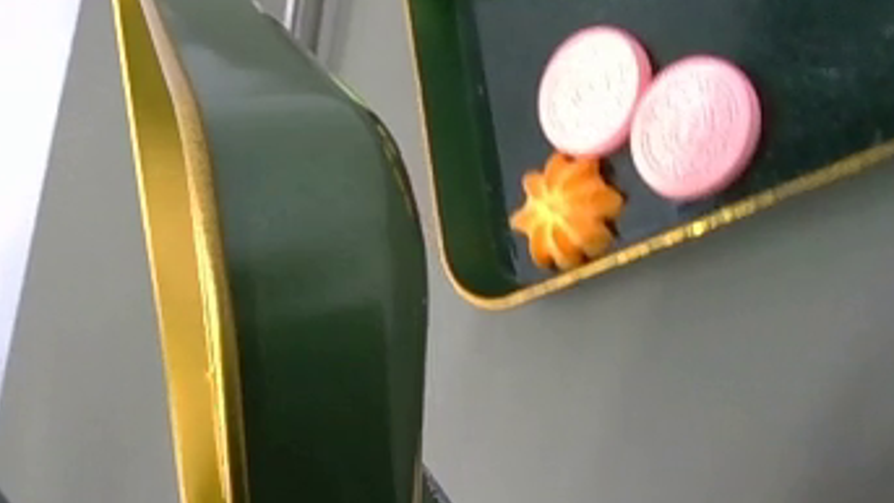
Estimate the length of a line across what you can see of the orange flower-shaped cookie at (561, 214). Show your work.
Physical size ≈ 3.3 cm
Edge pixels: (528, 237), (606, 185)
Size in pixels = √((606 − 528)² + (237 − 185)²) = 94 px
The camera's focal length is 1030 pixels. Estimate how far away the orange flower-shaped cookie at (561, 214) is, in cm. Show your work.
Depth = focal length × physical size / size in pixels = 1030 × 3.3 / 94 = 36.2 cm
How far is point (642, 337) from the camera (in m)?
0.347
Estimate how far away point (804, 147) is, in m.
0.306
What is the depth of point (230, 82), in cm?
8.8
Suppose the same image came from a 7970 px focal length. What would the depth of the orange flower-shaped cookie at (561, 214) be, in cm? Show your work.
Depth = focal length × physical size / size in pixels = 7970 × 3.3 / 94 = 279.8 cm
